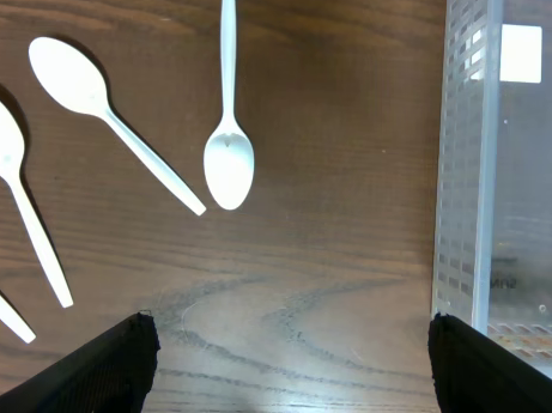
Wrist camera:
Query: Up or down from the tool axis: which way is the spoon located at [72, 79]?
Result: You'd move up.
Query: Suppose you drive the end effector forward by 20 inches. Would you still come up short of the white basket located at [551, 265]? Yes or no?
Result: no
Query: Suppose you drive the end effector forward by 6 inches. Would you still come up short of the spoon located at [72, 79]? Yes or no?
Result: yes
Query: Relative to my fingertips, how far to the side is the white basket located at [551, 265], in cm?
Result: It comes to 21.0 centimetres to the right.
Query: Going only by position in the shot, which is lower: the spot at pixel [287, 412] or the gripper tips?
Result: In the shot, the spot at pixel [287, 412] appears lower than the gripper tips.
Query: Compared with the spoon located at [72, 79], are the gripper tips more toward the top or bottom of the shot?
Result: The gripper tips are nearer the bottom of the shot than the spoon located at [72, 79].
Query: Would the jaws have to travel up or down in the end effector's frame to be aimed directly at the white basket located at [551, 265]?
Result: It's down in the gripper's frame.
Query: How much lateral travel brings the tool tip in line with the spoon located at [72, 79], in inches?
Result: 6.3 inches to the left, approximately.
